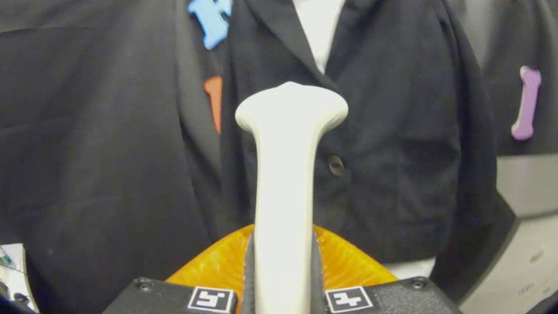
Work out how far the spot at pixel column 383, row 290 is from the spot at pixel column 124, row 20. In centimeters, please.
103.8 cm
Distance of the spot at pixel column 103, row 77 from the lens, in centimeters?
60.4 cm
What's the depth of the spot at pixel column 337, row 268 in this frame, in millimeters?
96 mm
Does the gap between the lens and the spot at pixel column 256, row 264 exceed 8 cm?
yes
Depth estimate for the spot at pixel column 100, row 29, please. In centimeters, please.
52.7 cm
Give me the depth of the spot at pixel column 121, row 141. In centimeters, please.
71.1 cm
